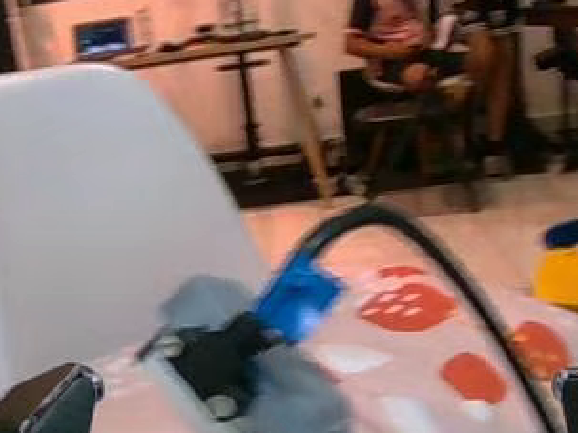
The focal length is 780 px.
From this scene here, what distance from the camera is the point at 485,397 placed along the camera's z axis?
0.65 meters

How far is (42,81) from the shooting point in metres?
0.86

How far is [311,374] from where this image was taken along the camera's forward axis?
190 millimetres

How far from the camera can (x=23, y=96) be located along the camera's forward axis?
2.772 feet

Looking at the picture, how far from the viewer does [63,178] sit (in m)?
0.85

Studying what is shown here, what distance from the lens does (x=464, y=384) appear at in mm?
660

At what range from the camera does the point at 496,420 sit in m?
0.62
